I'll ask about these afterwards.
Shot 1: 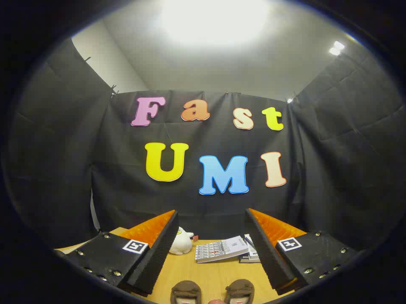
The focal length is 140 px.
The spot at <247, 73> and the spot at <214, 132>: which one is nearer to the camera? The spot at <214, 132>
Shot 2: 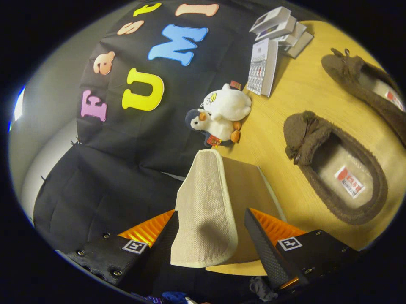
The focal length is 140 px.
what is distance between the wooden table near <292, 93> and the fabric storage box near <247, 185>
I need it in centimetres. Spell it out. Thirty centimetres
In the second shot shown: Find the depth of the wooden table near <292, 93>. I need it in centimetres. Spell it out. Twenty-nine centimetres
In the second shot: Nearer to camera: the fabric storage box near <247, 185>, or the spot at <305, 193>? The spot at <305, 193>
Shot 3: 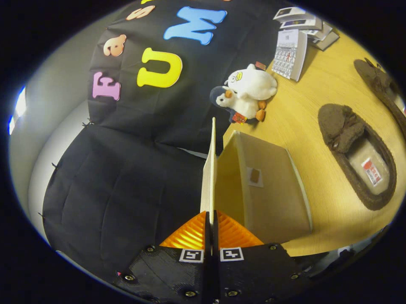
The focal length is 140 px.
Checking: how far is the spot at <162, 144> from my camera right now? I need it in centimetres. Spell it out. One hundred thirteen centimetres
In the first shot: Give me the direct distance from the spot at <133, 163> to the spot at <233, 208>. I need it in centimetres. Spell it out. Eighty-one centimetres
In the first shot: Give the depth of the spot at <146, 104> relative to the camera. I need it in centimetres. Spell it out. One hundred twelve centimetres
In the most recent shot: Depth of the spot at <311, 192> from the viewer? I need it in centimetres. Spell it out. Twenty-three centimetres
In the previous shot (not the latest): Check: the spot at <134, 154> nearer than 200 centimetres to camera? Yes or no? Yes
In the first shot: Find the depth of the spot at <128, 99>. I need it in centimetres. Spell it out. One hundred eleven centimetres
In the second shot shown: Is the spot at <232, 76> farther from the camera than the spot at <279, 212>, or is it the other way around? The spot at <232, 76>
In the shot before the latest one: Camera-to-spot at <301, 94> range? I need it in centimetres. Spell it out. Twenty-five centimetres
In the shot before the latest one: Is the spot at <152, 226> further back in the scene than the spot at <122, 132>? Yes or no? No
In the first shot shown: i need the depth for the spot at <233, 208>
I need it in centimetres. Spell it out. Eighty-seven centimetres
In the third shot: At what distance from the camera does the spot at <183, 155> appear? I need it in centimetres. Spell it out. One hundred twelve centimetres
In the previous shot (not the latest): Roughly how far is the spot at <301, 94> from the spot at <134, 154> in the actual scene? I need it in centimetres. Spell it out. One hundred sixteen centimetres
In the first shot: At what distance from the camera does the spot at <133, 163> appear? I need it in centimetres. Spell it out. Ninety-five centimetres
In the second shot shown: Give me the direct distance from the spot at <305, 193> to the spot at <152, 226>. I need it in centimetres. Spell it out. Twenty-five centimetres
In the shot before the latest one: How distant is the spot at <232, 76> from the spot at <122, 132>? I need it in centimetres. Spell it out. Ninety centimetres
